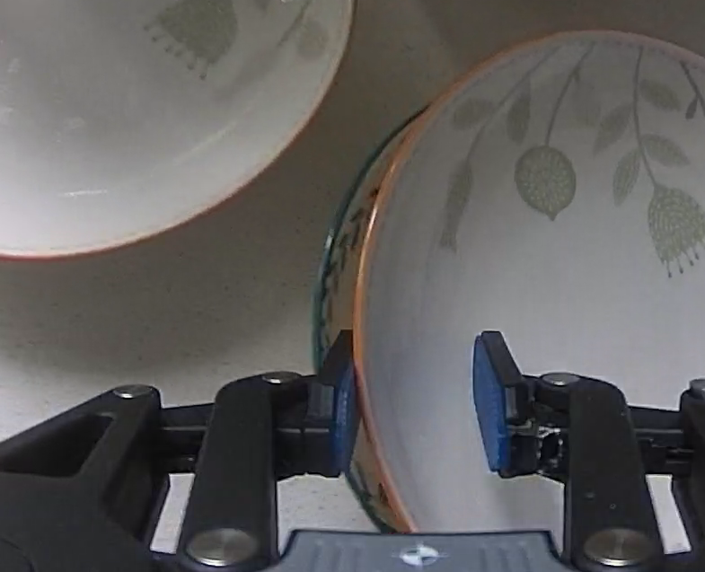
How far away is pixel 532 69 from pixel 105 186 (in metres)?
0.13

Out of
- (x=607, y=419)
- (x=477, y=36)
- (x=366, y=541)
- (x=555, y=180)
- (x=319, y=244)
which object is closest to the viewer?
(x=366, y=541)

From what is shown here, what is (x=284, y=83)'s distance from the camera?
0.20 m

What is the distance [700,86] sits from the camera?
0.19 metres

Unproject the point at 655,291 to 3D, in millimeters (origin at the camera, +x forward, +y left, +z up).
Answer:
(208, -99, -4)

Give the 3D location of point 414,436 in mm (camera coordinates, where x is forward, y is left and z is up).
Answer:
(159, -14, -36)

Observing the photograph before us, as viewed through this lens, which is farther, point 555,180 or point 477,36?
point 477,36

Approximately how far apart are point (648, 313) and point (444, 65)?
0.12m

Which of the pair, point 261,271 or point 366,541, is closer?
point 366,541

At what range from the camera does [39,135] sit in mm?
193

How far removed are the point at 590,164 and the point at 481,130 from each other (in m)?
0.05

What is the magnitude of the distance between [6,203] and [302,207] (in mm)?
95

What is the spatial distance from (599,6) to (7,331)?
0.942ft

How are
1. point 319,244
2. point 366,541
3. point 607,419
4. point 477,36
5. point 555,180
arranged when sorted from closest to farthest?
point 366,541
point 607,419
point 555,180
point 319,244
point 477,36

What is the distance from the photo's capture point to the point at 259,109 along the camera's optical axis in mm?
201

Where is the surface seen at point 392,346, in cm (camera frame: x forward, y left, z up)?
(16.1, -0.9, -1.4)

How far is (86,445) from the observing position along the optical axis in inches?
3.56

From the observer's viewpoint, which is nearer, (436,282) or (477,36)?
(436,282)

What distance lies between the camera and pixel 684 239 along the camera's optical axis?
208 mm

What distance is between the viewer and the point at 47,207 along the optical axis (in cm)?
18.2

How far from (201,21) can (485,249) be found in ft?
0.40

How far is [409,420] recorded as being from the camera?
161 millimetres

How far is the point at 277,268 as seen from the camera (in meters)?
0.21
